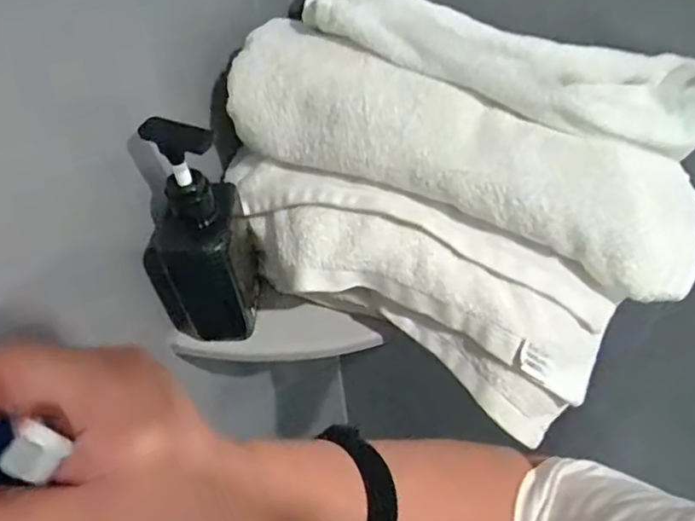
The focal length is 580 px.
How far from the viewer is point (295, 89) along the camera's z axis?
1.306 feet

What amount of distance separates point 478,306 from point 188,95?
255 millimetres

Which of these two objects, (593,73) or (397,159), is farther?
(593,73)

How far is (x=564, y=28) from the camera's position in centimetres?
53.3

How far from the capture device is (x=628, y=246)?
381 millimetres

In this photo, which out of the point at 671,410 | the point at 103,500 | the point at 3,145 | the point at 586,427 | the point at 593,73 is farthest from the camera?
the point at 586,427

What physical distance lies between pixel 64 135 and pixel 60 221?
55 millimetres

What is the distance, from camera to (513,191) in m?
0.379

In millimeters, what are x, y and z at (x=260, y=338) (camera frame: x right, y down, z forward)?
(-69, 62, 457)

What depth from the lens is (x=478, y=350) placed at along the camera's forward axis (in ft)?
1.300

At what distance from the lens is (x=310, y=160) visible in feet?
1.342

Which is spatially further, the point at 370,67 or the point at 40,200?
the point at 370,67

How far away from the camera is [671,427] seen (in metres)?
0.495

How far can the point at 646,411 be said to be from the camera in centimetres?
50.2

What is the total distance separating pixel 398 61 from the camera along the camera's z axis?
0.396m

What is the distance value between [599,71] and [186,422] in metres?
0.386

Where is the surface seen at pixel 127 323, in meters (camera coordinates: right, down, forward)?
(-0.147, 0.042, 0.382)

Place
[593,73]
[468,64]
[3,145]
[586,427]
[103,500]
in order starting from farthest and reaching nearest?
[586,427] > [593,73] > [468,64] > [3,145] > [103,500]

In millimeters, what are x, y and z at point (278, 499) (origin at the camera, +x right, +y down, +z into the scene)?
(-30, 102, 248)

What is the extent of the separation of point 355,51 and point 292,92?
0.171ft

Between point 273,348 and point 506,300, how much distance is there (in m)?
0.181

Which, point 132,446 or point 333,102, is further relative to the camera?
point 333,102

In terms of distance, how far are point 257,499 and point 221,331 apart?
8.62 inches
